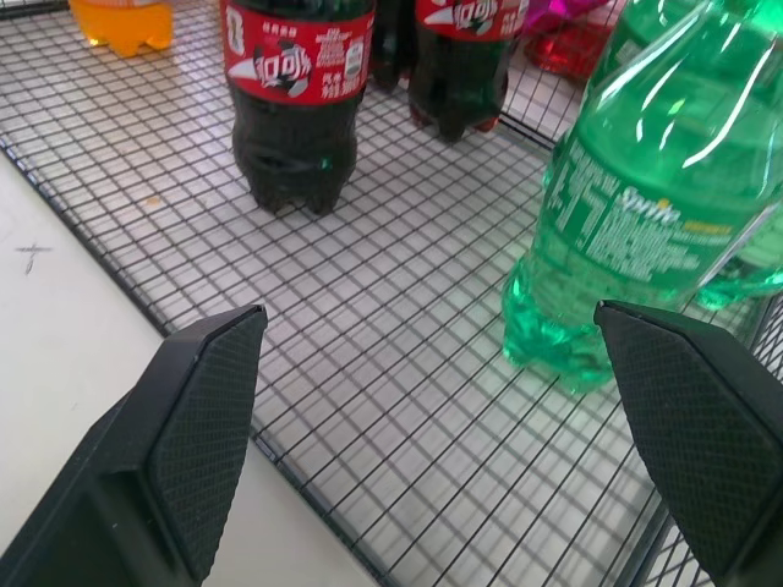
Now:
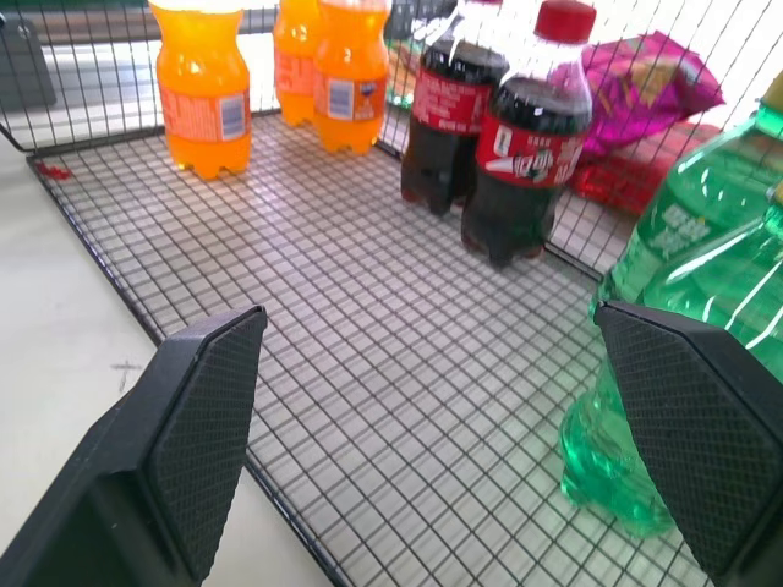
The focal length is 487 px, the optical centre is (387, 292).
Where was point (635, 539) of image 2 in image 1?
[577, 396]
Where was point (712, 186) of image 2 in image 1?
[668, 13]
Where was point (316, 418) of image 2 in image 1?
[245, 294]
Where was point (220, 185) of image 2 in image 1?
[142, 63]
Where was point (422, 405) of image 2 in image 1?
[361, 278]
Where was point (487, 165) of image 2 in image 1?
[426, 19]
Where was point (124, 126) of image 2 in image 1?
[23, 1]
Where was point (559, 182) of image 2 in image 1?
[507, 34]
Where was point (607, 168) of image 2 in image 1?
[571, 36]
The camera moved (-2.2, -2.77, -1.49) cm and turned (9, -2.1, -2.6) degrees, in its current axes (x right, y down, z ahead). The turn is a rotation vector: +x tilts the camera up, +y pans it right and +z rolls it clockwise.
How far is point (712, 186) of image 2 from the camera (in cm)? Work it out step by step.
In image 1: (668, 13)
Lens distortion: small
Without the rotation = (668, 13) rotated by (-9, 2.1, 2.6) degrees = (681, 115)
Shift in y = 115 − 186 = -71 px
Pixels from centre = 115 − 292 = -177 px
Depth = (focal length × move down − pixels from centre × move ahead) ÷ shift = (487 × (-2.77) − (-177) × (-1.49)) ÷ (-71) = (-1348.99 − 263.73) ÷ (-71) = -1612.72 ÷ (-71) = 22.7 cm
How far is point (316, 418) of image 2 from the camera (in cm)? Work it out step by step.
In image 1: (245, 294)
Lens distortion: small
Without the rotation = (245, 294) rotated by (-9, 2.1, 2.6) degrees = (261, 365)
Shift in x = 261 − 316 = -55 px
Pixels from centre = 261 − 387 = -126 px
Depth = (focal length × move right − pixels from centre × move ahead) ÷ shift = (487 × (-2.2) − (-126) × (-1.49)) ÷ (-55) = (-1071.4 − 187.74) ÷ (-55) = -1259.14 ÷ (-55) = 22.9 cm
